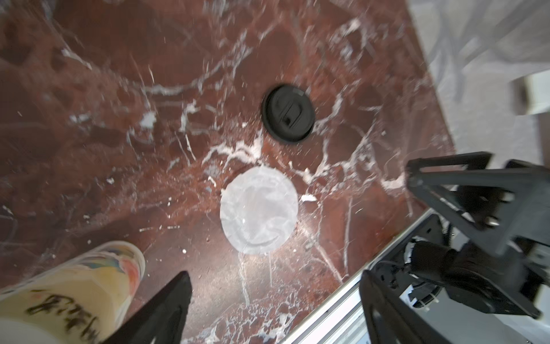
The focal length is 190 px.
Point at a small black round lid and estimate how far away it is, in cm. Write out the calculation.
Position in the image: (287, 108)
Opposite edges: (265, 126), (310, 102)
Apparent size = √((310 - 265)² + (126 - 102)²) = 51 px
Actual size ≈ 8.0 cm
Distance from the camera = focal length · actual size / apparent size = 190 · 8.0 / 51 = 29.8 cm
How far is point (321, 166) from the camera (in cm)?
32.2
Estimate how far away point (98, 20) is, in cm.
22.4
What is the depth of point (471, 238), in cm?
16.2
